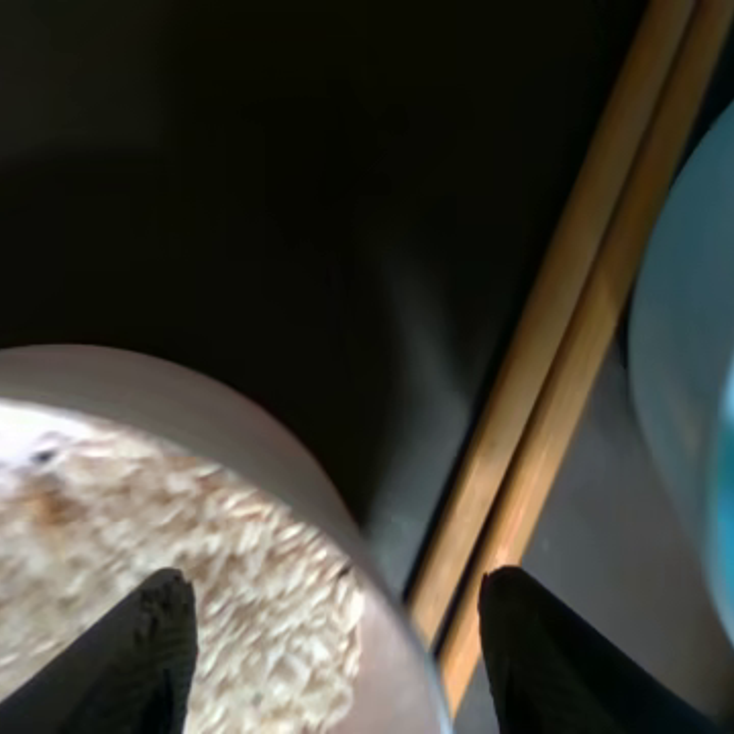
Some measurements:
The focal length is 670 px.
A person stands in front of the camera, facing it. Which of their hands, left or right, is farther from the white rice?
left

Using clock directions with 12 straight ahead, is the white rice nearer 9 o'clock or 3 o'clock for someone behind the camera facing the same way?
9 o'clock

